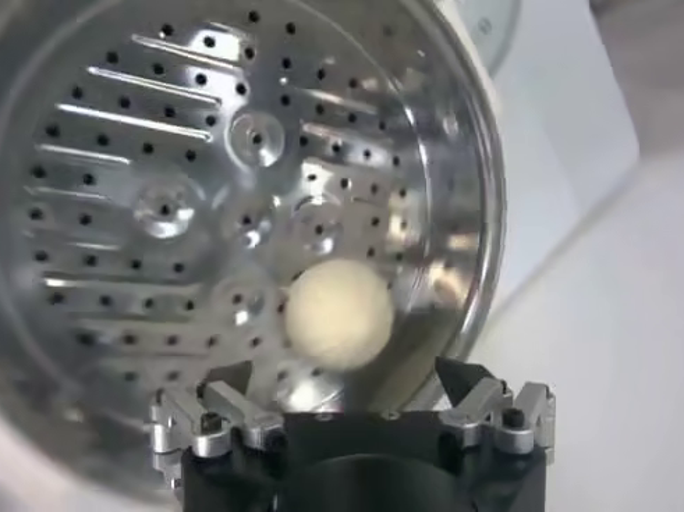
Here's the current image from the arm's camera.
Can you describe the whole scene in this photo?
A robot gripper with black and silver parts reaches in from the bottom edge over a shiny round metal pan with a perforated base. A single pale, rounded item rests on the metal. The surroundings are mostly white and blurry.
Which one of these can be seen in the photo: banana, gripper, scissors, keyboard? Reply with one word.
Gripper
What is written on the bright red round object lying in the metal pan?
It's cream-coloured, with no visible writing.
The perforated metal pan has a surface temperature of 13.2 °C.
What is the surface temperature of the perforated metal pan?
13.2 °C
Tell me the distance between the camera and the cream ball at pixel [339, 313]. Give it in meters. Round it.
About 0.28m.
